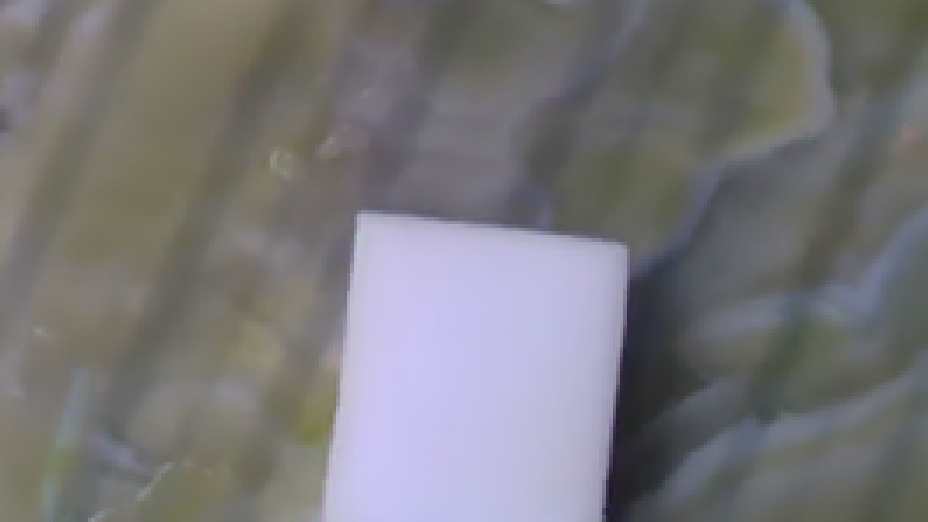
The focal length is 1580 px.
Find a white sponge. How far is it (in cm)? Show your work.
Location: (481, 306)
Opposite edges: (339, 395), (611, 427)
Apparent size = sqrt((611 - 339)**2 + (427 - 395)**2) = 274 px
True size ~ 6.9 cm
Depth = focal length * true size / apparent size = 1580 * 6.9 / 274 = 39.8 cm
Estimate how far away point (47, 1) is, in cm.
42.8
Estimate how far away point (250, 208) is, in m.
0.429
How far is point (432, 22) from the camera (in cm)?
43.3
